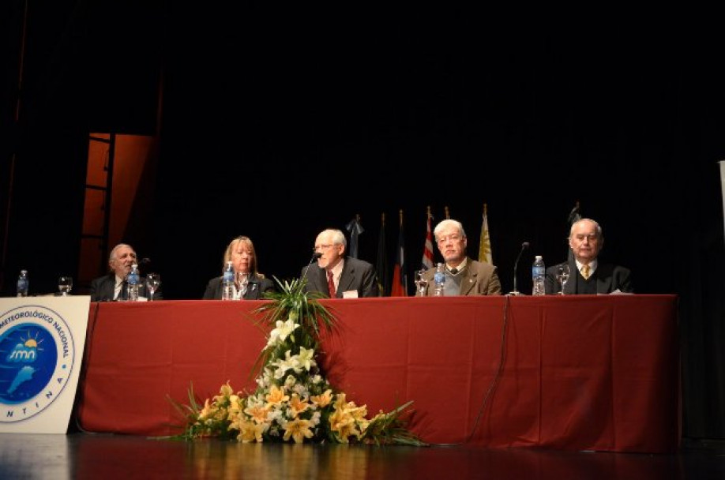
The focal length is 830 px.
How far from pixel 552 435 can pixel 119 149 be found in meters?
6.44

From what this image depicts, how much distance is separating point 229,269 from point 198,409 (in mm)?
927

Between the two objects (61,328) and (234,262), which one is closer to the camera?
(61,328)

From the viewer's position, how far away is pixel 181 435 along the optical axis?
155 inches

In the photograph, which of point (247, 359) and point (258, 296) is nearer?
point (247, 359)

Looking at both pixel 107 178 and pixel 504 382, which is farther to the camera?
pixel 107 178

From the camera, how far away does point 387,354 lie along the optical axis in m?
3.86

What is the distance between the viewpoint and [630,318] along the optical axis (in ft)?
11.6

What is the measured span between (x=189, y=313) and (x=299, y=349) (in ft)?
2.15

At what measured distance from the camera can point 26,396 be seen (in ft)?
13.9

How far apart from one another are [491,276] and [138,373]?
6.46 feet

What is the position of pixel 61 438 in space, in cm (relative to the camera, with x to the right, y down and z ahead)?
(-143, 94, 394)

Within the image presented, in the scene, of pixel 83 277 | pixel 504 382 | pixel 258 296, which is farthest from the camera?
pixel 83 277

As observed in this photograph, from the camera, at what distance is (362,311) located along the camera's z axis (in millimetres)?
3930

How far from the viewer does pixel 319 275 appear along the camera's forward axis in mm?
5152

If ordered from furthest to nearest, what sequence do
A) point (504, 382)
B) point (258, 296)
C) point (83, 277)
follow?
point (83, 277)
point (258, 296)
point (504, 382)

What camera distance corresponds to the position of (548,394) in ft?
11.8

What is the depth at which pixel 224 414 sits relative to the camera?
153 inches

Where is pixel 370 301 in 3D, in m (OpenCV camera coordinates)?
(0.04, 0.29, 3.92)

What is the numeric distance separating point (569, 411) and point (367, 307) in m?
1.02

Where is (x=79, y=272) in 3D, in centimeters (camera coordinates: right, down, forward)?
(-277, 32, 813)

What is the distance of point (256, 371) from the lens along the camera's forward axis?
13.2ft

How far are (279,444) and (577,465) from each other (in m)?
1.34
